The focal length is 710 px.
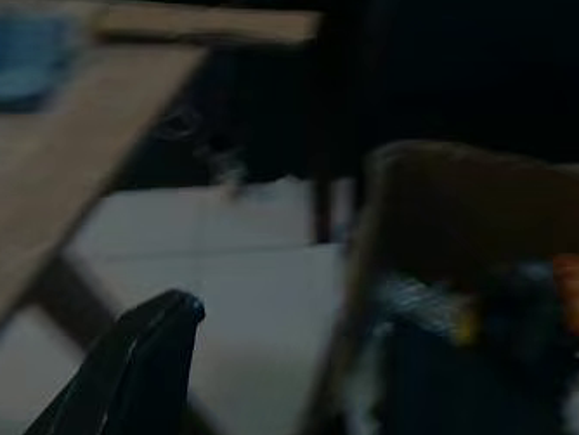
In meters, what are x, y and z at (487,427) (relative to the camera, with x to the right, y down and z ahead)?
(0.139, 0.147, 0.492)

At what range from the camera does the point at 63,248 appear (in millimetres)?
342

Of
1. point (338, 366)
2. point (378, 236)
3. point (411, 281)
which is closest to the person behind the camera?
point (338, 366)

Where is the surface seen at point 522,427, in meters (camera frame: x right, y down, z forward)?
(0.168, 0.151, 0.504)

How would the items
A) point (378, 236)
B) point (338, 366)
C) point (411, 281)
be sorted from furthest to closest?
point (411, 281), point (378, 236), point (338, 366)

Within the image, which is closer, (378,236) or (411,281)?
(378,236)

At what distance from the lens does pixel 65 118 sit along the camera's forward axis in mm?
411

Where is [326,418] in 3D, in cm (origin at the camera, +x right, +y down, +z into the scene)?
(2.4, 12.6, 44.6)

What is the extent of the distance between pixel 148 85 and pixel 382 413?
0.834ft

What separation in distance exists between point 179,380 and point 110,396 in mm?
21

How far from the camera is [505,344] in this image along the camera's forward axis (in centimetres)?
53.3

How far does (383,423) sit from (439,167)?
0.810 feet

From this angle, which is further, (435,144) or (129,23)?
(435,144)

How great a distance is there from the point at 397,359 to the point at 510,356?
96 millimetres

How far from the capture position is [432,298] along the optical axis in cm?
62.5

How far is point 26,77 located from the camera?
0.434 metres

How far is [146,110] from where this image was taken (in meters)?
0.411

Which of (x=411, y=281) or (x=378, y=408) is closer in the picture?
(x=378, y=408)

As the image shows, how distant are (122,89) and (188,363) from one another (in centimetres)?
35.0

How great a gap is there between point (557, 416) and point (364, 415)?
0.495 ft

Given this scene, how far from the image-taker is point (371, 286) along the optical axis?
583 millimetres

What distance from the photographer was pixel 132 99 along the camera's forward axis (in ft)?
1.382

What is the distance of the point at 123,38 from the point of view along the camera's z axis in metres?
0.472
